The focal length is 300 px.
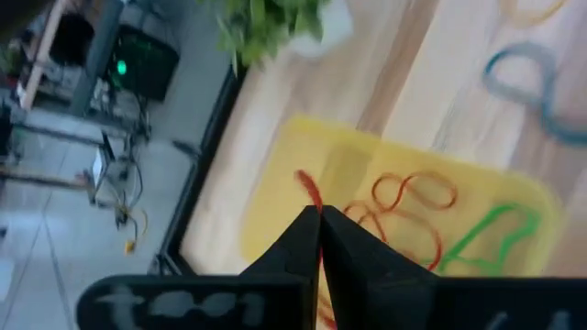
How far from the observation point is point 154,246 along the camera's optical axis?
7.427 ft

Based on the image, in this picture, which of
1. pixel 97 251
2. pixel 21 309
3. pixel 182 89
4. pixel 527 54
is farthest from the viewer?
pixel 21 309

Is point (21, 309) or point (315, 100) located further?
point (21, 309)

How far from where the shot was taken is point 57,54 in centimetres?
265.5

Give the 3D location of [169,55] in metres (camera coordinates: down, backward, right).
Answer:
(-0.995, -2.608, -1.113)

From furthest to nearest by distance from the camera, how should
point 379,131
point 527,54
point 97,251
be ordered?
point 97,251 > point 379,131 > point 527,54

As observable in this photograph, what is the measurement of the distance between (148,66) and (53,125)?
1.685 m

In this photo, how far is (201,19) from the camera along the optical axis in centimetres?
248.6

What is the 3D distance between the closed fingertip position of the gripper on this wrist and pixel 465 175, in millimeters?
154

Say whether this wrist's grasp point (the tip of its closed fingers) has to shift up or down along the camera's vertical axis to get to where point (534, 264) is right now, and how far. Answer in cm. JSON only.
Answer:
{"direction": "down", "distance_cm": 4.0}

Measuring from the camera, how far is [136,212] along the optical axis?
2602 millimetres

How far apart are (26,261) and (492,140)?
6.070 meters

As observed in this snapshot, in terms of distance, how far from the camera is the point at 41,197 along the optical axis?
15.022 feet

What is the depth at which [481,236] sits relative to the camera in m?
0.200

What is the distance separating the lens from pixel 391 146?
255 millimetres

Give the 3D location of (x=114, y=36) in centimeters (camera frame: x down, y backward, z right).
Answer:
(-106.8, -238.2, -146.7)

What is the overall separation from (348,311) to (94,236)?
3.724 m

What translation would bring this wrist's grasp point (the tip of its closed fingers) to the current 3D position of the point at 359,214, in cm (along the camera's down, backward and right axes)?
(2.1, -15.0, 4.6)

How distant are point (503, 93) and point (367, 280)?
21.3 cm

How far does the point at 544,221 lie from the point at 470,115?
0.279 feet

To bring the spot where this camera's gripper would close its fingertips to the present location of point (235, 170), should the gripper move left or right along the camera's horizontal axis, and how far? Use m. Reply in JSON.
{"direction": "left", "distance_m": 0.088}

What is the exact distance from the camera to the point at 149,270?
0.425m

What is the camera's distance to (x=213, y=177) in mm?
413

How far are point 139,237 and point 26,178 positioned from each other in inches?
67.31

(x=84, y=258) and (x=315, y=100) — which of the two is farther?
(x=84, y=258)

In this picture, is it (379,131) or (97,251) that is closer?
(379,131)

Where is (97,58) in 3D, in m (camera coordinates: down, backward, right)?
(-0.902, -2.412, -1.621)
